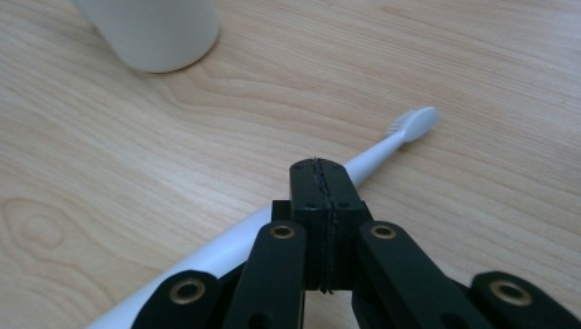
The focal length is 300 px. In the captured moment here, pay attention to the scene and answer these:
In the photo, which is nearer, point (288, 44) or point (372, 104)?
point (372, 104)

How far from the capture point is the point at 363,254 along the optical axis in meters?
0.068

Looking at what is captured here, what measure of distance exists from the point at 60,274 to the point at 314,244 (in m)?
0.123

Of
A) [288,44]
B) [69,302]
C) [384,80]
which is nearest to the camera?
[69,302]

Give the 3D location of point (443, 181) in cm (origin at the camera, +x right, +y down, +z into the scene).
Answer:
(7.3, 0.8, 13.9)

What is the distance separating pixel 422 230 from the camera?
0.129m

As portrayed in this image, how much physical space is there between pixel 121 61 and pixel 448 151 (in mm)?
211

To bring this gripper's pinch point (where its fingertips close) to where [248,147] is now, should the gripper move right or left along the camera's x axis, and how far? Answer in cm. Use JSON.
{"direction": "left", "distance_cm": 3.0}

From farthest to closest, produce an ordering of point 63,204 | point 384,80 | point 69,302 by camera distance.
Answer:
point 384,80 > point 63,204 > point 69,302

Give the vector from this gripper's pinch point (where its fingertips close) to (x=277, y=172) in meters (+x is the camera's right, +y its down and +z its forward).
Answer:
(-0.015, -0.005, 0.036)

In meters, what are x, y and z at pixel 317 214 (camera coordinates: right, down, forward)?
(0.007, 0.013, 0.080)

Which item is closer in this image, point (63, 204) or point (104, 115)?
point (63, 204)

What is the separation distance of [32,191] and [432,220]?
20.0cm

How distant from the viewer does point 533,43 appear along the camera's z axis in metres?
0.179

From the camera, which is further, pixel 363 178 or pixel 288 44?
pixel 288 44

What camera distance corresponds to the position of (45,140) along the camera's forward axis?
0.171 m

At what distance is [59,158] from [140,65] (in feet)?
0.234

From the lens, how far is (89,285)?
0.128 metres

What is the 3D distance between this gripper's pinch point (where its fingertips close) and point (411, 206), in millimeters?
53

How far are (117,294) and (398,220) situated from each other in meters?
0.125

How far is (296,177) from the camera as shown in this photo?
9.7 centimetres

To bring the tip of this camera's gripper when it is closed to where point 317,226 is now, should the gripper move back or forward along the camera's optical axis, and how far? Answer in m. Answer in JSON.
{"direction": "back", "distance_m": 0.033}

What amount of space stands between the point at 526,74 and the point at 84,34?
0.295m

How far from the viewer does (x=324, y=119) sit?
16.3cm

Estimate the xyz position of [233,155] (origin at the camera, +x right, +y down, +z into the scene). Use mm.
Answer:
(-29, -5, 156)

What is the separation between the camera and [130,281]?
0.418 ft

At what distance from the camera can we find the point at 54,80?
197 millimetres
